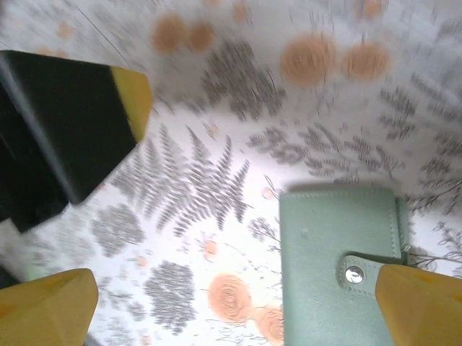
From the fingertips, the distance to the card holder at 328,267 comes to 11.2 centimetres.
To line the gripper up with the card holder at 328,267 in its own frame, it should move 6.2 centimetres right and 6.2 centimetres down.
